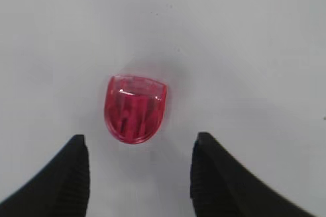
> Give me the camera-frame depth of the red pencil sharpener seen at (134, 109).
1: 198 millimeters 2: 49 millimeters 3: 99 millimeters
1
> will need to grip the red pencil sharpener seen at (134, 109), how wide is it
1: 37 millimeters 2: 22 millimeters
1
